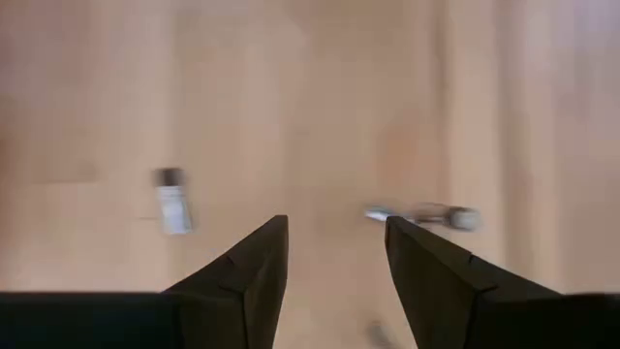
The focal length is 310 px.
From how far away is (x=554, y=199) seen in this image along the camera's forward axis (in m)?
0.235

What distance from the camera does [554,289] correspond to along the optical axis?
0.233 m

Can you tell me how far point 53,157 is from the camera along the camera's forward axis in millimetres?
196

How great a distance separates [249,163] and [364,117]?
0.086 m

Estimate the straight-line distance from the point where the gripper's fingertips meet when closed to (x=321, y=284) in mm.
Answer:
117

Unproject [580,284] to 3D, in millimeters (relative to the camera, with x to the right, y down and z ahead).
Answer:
(203, 81, 235)

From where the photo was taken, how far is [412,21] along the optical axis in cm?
22.7

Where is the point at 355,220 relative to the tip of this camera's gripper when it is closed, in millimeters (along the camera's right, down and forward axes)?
(19, 10, 108)

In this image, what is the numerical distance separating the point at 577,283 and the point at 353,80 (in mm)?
228

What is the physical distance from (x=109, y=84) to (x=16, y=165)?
7.5 cm

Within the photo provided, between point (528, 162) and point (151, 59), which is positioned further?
point (528, 162)

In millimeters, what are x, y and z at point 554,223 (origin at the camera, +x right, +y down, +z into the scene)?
(183, 34, 235)

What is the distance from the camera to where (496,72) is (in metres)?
0.233

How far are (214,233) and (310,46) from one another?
143 millimetres

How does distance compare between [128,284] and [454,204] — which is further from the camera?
[454,204]

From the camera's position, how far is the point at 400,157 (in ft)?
0.730

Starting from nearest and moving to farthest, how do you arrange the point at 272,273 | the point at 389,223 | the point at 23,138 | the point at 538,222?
the point at 272,273
the point at 389,223
the point at 23,138
the point at 538,222

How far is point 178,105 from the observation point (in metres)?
0.206

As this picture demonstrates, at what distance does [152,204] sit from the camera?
0.665 ft

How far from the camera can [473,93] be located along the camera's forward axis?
0.230m

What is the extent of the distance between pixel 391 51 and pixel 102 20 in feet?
0.642

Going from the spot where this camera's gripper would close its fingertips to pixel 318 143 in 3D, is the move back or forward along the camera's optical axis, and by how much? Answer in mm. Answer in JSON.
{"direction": "forward", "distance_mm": 107}

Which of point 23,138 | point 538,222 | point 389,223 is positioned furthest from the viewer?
point 538,222

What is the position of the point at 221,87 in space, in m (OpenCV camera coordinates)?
(-0.061, -0.061, 0.210)

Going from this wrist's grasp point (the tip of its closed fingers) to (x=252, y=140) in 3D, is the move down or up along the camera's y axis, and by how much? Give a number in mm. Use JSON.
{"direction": "up", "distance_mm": 45}

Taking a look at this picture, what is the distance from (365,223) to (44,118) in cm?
21.9

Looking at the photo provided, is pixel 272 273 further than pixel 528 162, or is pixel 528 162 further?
pixel 528 162
